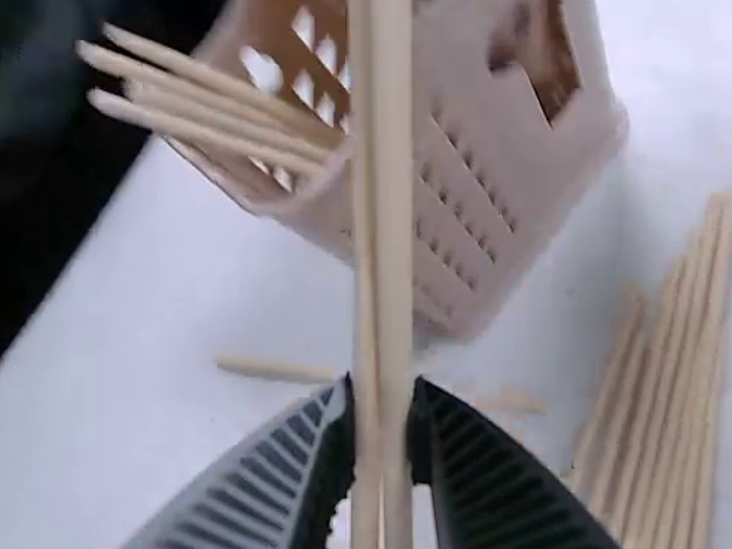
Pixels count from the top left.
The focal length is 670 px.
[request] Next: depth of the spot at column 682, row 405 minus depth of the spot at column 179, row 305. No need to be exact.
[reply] Approximately -15 centimeters
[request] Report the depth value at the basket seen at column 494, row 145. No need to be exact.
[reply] Approximately 25 centimeters
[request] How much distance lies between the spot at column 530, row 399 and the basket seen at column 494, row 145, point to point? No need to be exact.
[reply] Approximately 12 centimeters
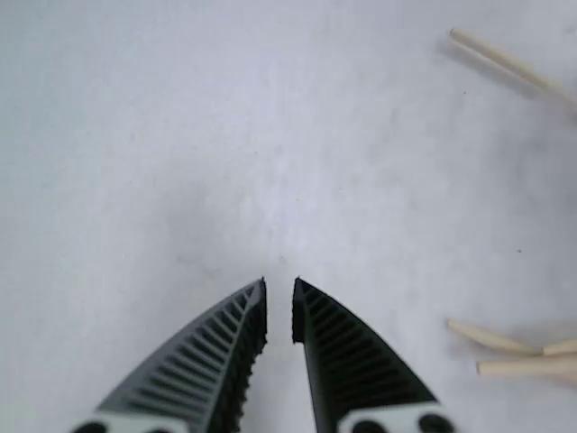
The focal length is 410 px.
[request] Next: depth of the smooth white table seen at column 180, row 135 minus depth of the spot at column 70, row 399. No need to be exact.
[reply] Approximately 3 centimeters
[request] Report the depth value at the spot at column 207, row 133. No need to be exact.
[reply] Approximately 23 centimeters
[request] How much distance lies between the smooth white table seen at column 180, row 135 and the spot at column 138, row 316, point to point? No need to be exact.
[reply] Approximately 10 centimeters
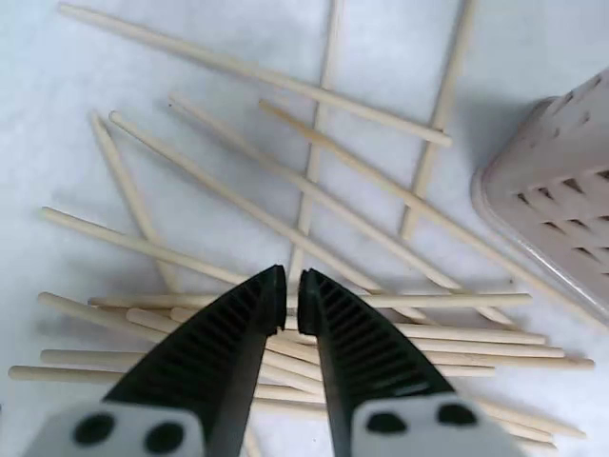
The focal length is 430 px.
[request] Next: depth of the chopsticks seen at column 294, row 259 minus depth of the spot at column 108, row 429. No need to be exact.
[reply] Approximately 13 centimeters
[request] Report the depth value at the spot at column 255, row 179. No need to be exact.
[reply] Approximately 20 centimeters
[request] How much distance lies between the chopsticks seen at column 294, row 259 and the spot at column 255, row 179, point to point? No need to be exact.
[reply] Approximately 4 centimeters
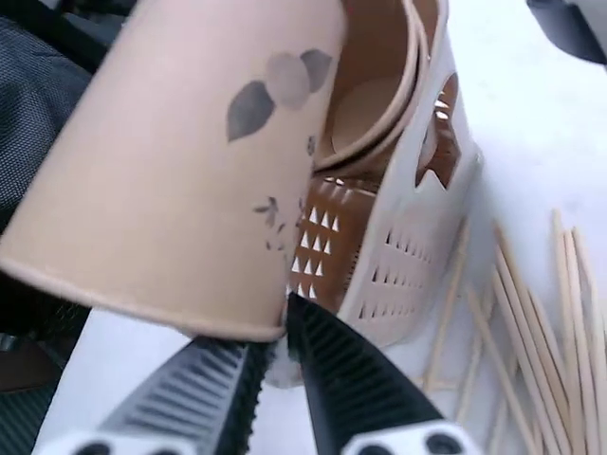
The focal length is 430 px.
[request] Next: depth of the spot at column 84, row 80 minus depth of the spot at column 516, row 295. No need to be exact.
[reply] Approximately 33 centimeters
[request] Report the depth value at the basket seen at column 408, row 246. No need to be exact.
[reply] Approximately 20 centimeters
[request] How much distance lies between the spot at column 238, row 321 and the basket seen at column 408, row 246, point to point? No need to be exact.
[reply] Approximately 10 centimeters
